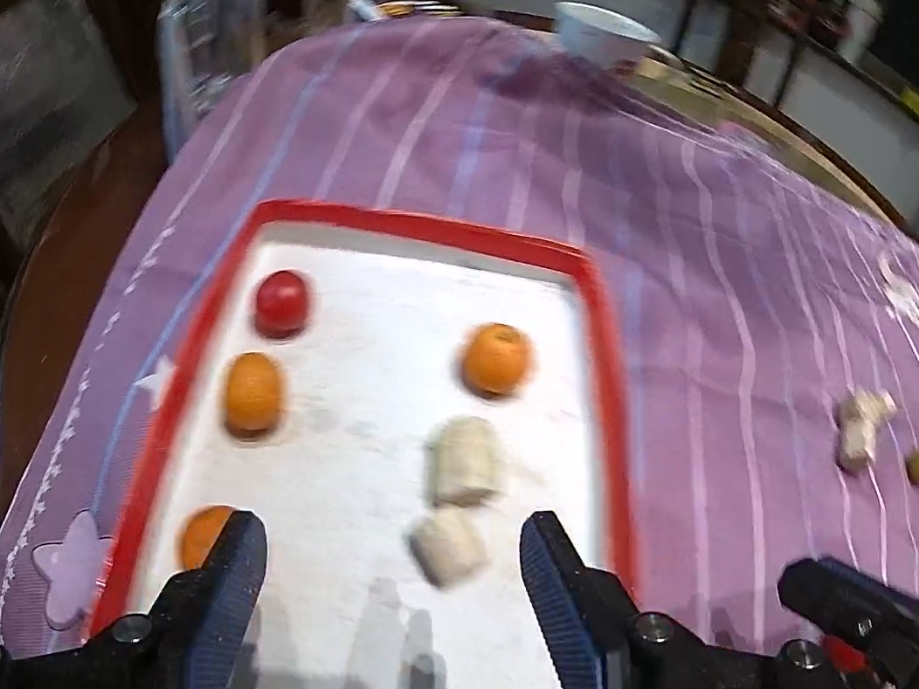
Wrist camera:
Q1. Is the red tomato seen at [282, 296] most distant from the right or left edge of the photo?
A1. right

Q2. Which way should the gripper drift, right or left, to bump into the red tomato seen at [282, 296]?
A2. left

